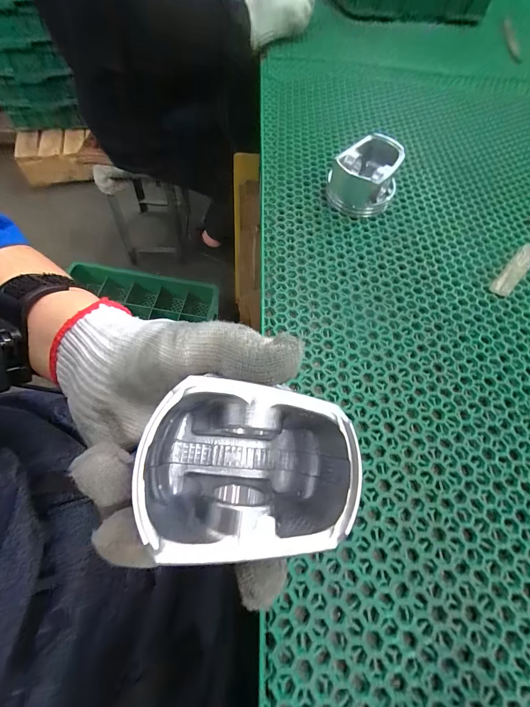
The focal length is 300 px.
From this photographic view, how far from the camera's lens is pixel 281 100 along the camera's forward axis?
44.1 cm

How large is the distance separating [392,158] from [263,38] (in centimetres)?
40.6

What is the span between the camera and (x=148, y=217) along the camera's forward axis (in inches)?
50.04

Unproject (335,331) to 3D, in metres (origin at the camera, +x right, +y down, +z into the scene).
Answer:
(0.063, -0.020, 0.274)

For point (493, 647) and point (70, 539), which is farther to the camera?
point (70, 539)

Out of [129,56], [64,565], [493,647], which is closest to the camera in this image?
[493,647]

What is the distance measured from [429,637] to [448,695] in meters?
0.026

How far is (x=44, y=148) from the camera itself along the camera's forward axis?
113.9 centimetres

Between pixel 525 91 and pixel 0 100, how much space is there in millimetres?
1624

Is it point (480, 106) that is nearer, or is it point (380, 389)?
point (380, 389)

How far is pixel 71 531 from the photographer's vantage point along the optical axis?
0.239m

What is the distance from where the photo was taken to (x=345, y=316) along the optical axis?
11.16 inches

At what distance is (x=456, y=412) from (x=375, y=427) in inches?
2.70

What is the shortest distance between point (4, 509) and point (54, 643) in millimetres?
117

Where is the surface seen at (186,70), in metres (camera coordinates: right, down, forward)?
(-0.147, -0.525, 0.566)

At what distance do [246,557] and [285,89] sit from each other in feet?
1.889

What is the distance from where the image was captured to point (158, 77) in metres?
0.557

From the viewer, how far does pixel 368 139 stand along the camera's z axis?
1.072ft

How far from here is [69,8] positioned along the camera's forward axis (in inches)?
18.70

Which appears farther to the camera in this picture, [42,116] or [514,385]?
[42,116]

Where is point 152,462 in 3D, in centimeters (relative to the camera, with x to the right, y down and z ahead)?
(-4.3, 4.1, 11.6)

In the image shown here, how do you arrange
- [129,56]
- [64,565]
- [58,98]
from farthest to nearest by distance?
[58,98] → [129,56] → [64,565]

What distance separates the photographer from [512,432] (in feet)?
0.781
